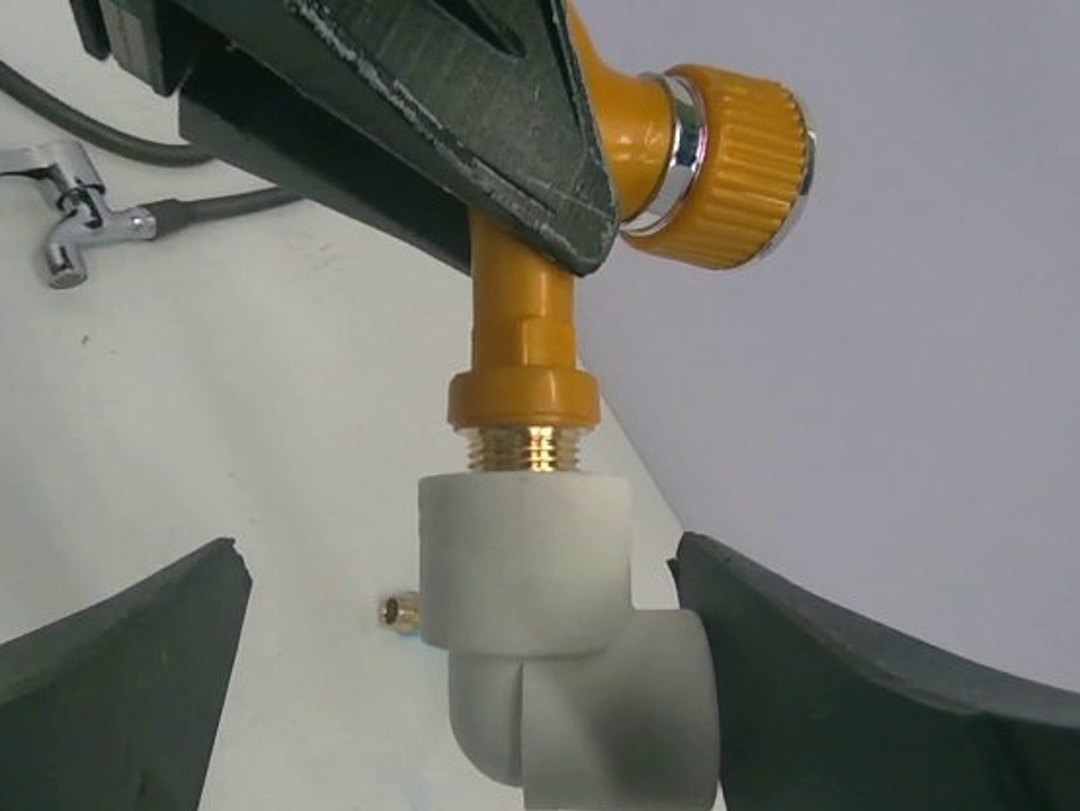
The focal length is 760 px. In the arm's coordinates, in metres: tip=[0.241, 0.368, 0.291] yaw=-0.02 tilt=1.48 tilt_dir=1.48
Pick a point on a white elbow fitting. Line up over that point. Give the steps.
White elbow fitting: at (573, 649)
Spot straight below the gripper: (459, 553)
Error right in the image ~ -0.001 m
Error up in the image ~ -0.028 m
Image right, in the arm's axes = (cos(yaw), sin(yaw)) = (cos(-0.02), sin(-0.02)) = (1.000, -0.020)
Image up, in the arm's axes = (-sin(yaw), cos(yaw)) = (0.020, 1.000)
Move = error right * image right + error up * image up = -0.001 * (1.000, -0.020) + (-0.028) * (0.020, 1.000) = (-0.002, -0.028) m
New position = tip + move = (0.241, 0.368) + (-0.002, -0.028) = (0.239, 0.340) m
Distance to move = sqrt((-0.002)**2 + (-0.028)**2) = 0.028 m
Lined up already (within 0.02 m)? 0.028 >= 0.02, so no
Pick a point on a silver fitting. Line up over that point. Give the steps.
Silver fitting: at (65, 215)
Spot straight below the gripper: (459, 553)
Error right in the image ~ -0.084 m
Error up in the image ~ 0.282 m
Image right, in the arm's axes = (cos(yaw), sin(yaw)) = (cos(-0.02), sin(-0.02)) = (1.000, -0.020)
Image up, in the arm's axes = (-sin(yaw), cos(yaw)) = (0.020, 1.000)
Move = error right * image right + error up * image up = -0.084 * (1.000, -0.020) + 0.282 * (0.020, 1.000) = (-0.078, 0.284) m
New position = tip + move = (0.241, 0.368) + (-0.078, 0.284) = (0.163, 0.652) m
Distance to move = sqrt((-0.078)**2 + 0.284**2) = 0.295 m
Lined up already (within 0.02 m)? 0.295 >= 0.02, so no
